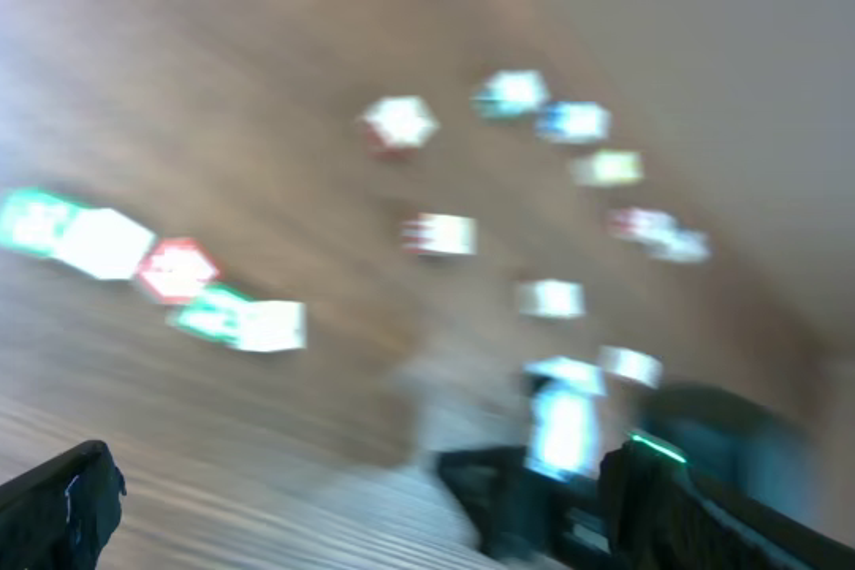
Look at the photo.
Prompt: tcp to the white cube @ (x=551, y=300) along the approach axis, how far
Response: I'd say 350 millimetres.

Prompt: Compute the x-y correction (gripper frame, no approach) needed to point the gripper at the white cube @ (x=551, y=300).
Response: Go 169 millimetres right and 147 millimetres down.

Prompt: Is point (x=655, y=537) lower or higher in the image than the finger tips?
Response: Point (x=655, y=537) is lower in the image.

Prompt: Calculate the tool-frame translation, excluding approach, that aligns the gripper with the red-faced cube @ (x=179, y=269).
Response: Move 109 millimetres left and 50 millimetres down.

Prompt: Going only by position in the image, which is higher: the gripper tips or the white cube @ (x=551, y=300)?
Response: In the image, the white cube @ (x=551, y=300) appears higher than the gripper tips.

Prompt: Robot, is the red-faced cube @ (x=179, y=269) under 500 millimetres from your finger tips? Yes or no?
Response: yes

